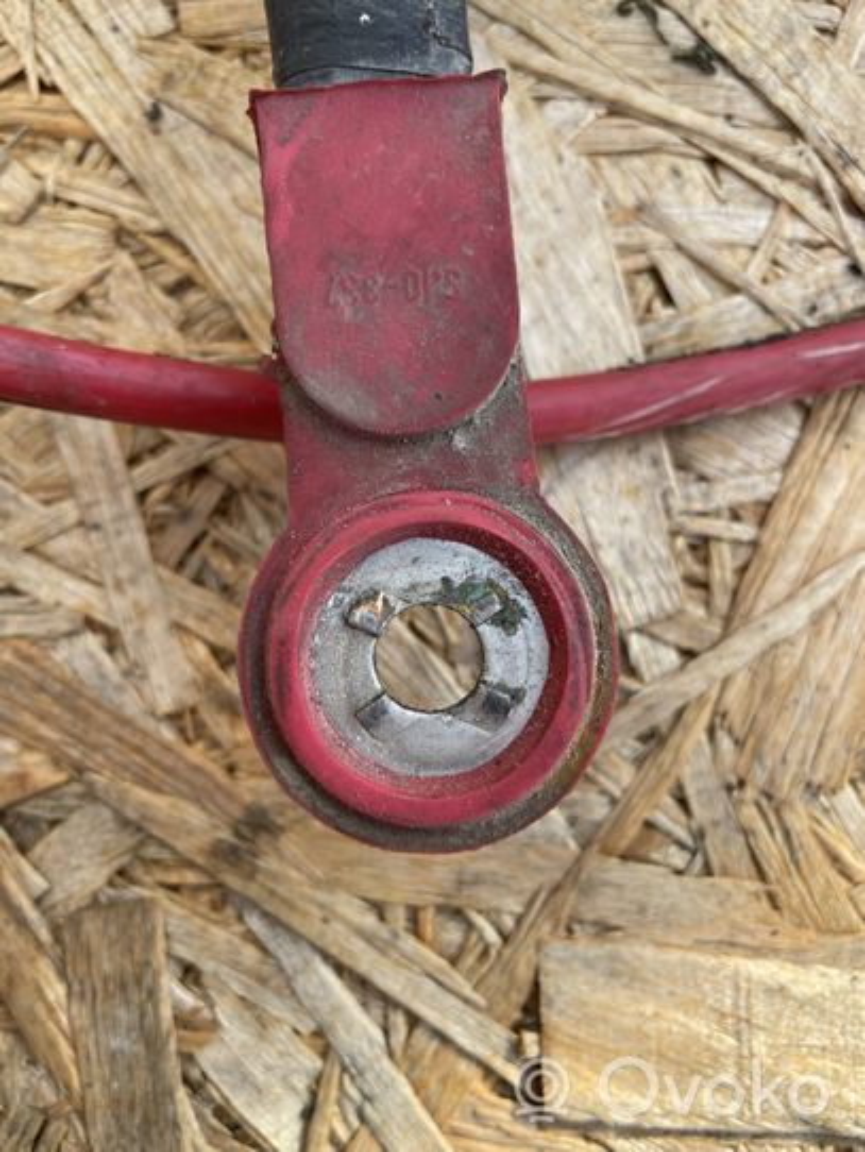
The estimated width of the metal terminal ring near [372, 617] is 2 cm.
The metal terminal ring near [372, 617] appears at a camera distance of 16 cm.
